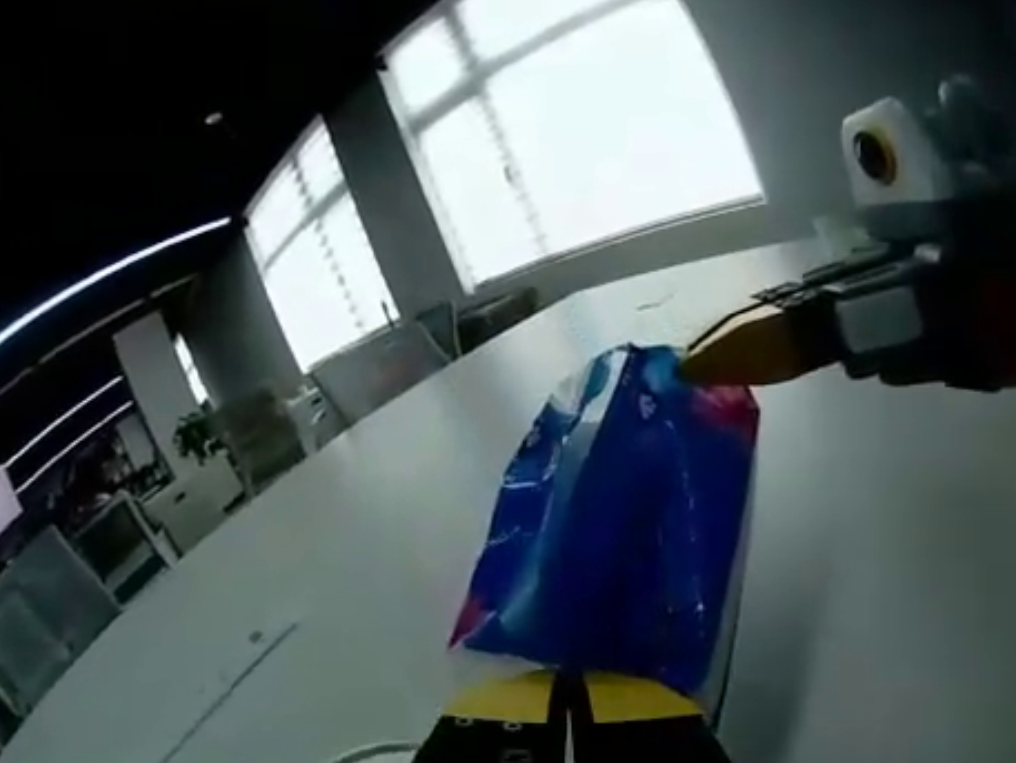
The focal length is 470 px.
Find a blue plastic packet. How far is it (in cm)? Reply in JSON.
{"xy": [601, 575], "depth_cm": 12.2}
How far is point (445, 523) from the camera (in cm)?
39.1
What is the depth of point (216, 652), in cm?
31.5
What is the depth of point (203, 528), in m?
2.151
